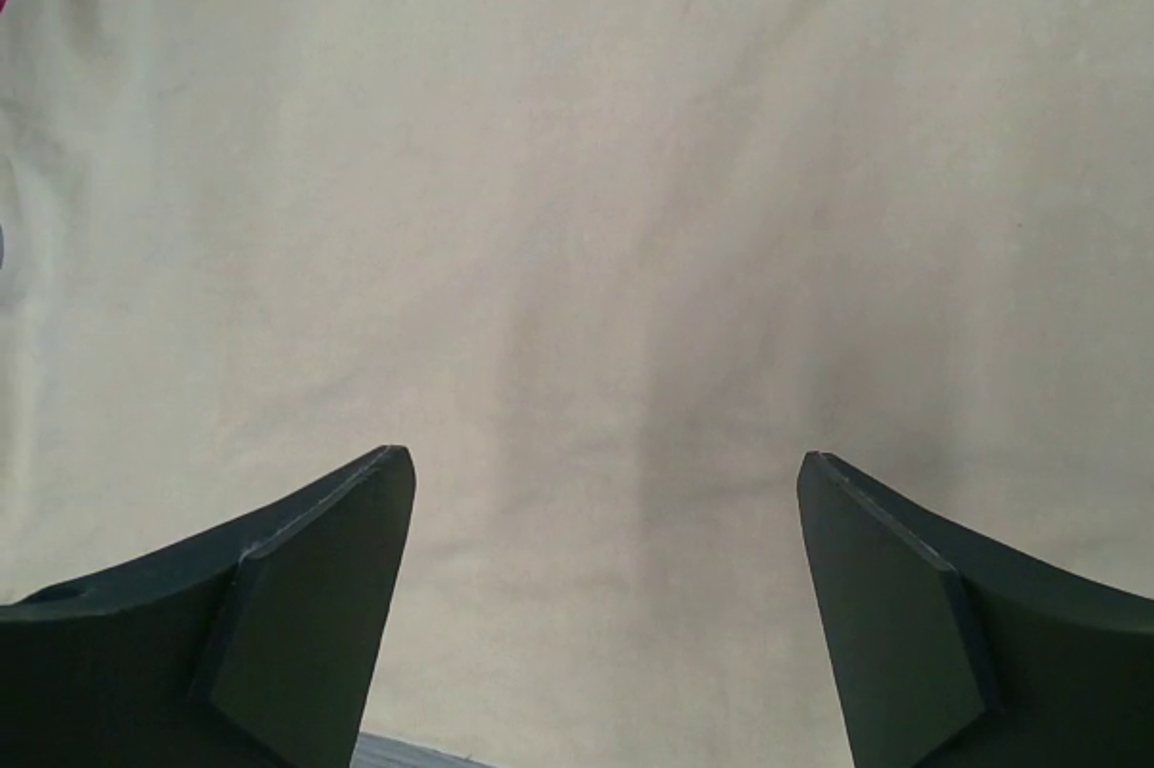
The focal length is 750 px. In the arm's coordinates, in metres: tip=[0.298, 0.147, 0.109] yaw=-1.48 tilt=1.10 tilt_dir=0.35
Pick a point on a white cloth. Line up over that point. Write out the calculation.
White cloth: at (614, 220)
Where the gripper would land: (743, 485)
Error right in the image ~ -0.042 m
Error up in the image ~ 0.091 m
Image right, in the arm's axes = (cos(yaw), sin(yaw)) = (cos(-1.48), sin(-1.48)) = (0.091, -0.996)
Image up, in the arm's axes = (-sin(yaw), cos(yaw)) = (0.996, 0.091)
Move = error right * image right + error up * image up = -0.042 * (0.091, -0.996) + 0.091 * (0.996, 0.091) = (0.087, 0.050) m
Target = tip + move = (0.298, 0.147) + (0.087, 0.050) = (0.385, 0.197) m
Length of the move = sqrt(0.087**2 + 0.050**2) = 0.100 m
Lined up before the move (within 0.02 m)? 0.100 >= 0.02, so no
